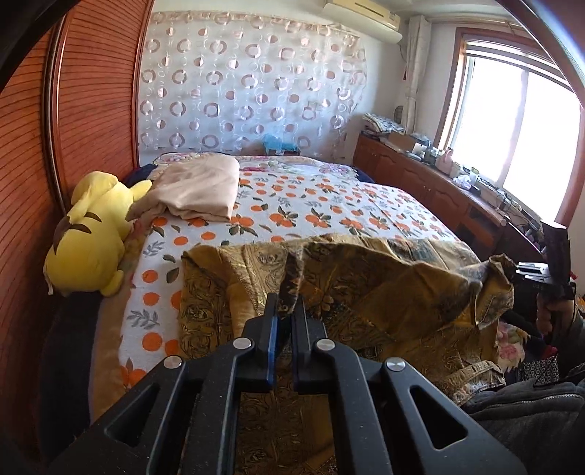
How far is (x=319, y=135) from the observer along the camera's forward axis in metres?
2.09

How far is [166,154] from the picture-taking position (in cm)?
126.6

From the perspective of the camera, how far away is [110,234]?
446 millimetres

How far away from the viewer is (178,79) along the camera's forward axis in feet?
4.63

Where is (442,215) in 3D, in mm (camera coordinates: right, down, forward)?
(1137, -227, 1360)

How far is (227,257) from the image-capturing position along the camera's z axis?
0.23m

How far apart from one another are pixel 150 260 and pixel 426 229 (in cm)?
55.1

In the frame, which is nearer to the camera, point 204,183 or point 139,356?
point 139,356

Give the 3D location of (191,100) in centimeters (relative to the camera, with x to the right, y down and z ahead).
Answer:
(-85.1, -130.6, 158.2)

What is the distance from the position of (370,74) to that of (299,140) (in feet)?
3.69

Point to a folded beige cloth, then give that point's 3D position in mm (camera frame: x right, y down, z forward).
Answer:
(197,190), at (-144, -90, 336)

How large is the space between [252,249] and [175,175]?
9.39 inches

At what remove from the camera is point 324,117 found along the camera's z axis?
198.0 centimetres

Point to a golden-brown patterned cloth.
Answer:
[384, 292]

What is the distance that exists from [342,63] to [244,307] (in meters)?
2.43

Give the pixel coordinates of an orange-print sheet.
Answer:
(329, 208)

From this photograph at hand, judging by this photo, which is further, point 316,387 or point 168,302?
point 168,302

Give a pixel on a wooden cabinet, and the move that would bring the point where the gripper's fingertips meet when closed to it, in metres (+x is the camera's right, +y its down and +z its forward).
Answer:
(439, 190), offset (1.130, -0.451, 1.239)

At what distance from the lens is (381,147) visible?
191.7 centimetres

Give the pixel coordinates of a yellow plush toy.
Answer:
[91, 234]

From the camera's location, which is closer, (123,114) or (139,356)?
(139,356)

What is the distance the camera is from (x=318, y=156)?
223.0cm
